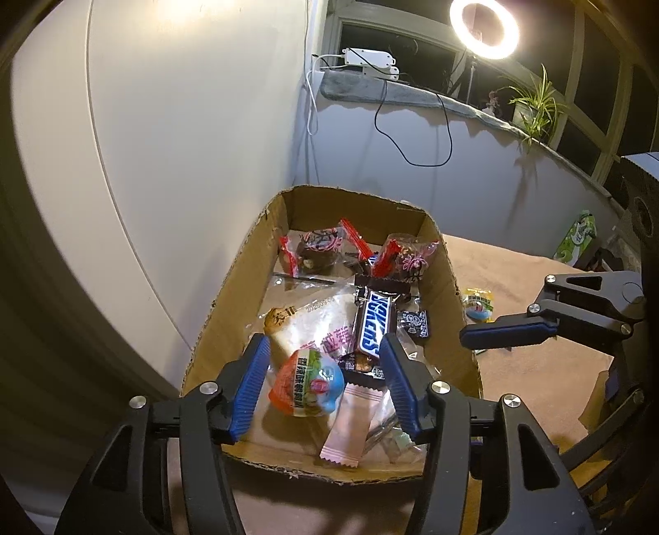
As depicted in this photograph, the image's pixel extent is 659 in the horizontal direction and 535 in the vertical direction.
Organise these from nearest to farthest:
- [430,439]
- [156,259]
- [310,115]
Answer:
1. [430,439]
2. [156,259]
3. [310,115]

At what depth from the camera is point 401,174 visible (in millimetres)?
672

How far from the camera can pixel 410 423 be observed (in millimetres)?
68

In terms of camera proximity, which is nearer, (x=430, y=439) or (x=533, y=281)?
(x=430, y=439)

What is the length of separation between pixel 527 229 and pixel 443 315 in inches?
35.16

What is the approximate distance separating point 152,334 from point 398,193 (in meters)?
0.738

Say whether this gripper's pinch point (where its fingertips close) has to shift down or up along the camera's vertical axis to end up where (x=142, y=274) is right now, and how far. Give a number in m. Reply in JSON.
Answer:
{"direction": "up", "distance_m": 0.035}

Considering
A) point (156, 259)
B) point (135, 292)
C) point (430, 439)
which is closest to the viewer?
point (430, 439)

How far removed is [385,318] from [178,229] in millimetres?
153

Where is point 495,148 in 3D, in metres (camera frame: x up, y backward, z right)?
(0.376, -0.560, 0.507)

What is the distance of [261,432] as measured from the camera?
14.7cm

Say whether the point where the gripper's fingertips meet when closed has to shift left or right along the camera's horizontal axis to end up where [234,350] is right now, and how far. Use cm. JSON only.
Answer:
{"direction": "left", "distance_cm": 6.6}

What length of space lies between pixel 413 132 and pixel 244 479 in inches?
29.62

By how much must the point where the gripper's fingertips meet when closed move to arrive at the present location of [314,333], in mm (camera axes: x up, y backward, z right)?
(-5, -38, -7)

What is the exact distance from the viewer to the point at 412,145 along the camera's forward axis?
0.605 m

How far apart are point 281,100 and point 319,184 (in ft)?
1.203

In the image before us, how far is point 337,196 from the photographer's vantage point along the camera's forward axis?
27.4cm

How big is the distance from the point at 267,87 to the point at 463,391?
0.401 meters

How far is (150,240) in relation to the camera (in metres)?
0.121

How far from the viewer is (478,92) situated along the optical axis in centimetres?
86.2

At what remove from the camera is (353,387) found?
0.451 feet

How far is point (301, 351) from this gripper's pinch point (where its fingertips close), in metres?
0.017

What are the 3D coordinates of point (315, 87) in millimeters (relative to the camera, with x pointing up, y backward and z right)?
(469, -506, -25)

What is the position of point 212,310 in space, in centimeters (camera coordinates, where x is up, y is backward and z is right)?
(-2.2, -14.5, -7.0)

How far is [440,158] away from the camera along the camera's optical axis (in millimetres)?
620

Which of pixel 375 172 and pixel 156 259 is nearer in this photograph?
pixel 156 259

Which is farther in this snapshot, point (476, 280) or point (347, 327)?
point (476, 280)
